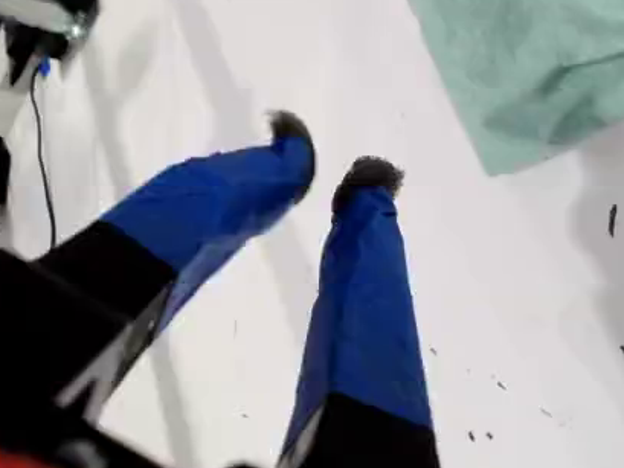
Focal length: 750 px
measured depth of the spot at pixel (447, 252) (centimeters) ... 31
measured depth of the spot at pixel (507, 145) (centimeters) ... 29
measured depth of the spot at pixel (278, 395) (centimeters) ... 40
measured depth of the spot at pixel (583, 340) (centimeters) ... 27
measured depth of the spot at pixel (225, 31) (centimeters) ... 43
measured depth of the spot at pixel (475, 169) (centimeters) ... 30
